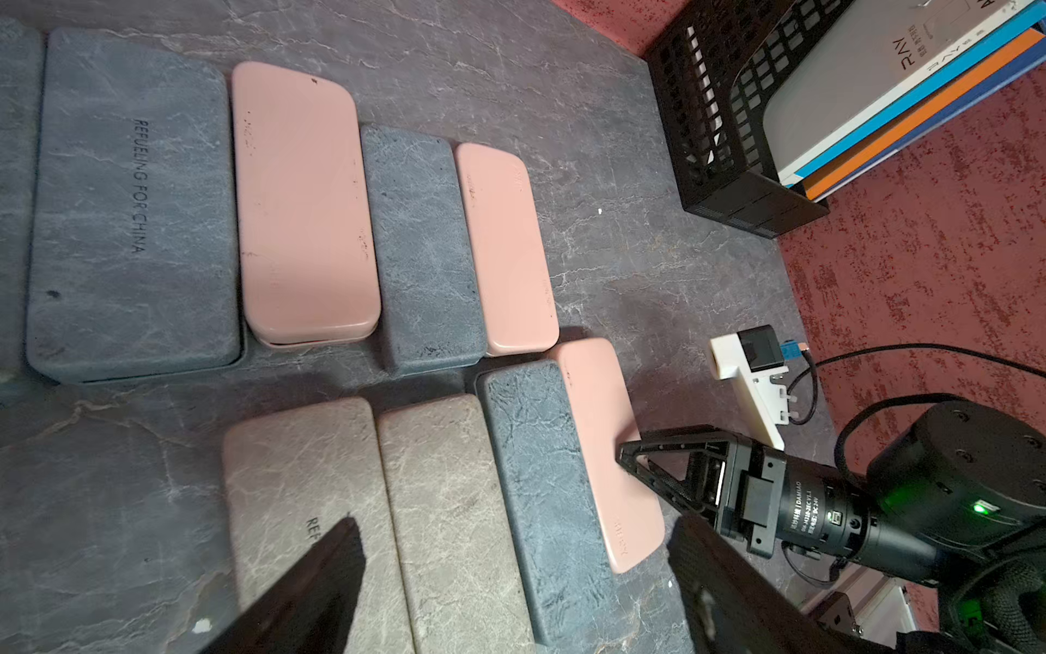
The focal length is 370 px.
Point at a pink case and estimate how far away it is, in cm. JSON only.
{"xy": [306, 241], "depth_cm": 21.0}
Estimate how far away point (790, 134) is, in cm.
48.1
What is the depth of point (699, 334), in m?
0.45
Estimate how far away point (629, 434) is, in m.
0.30
